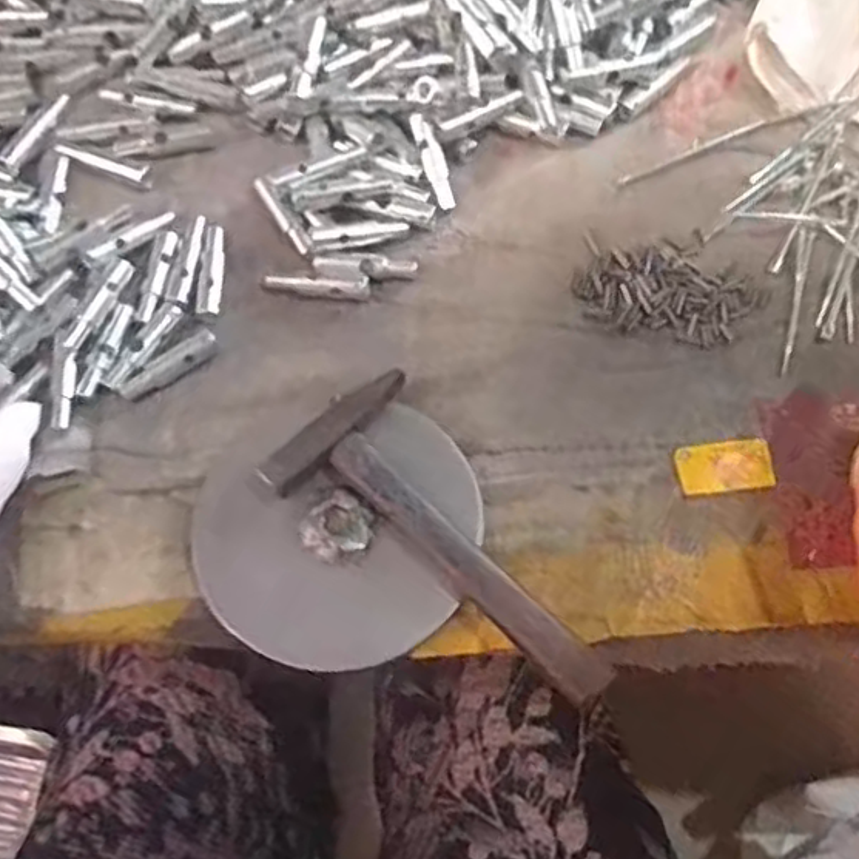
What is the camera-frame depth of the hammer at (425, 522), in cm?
38.6
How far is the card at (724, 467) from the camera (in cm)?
40.9
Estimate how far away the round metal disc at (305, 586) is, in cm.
39.1
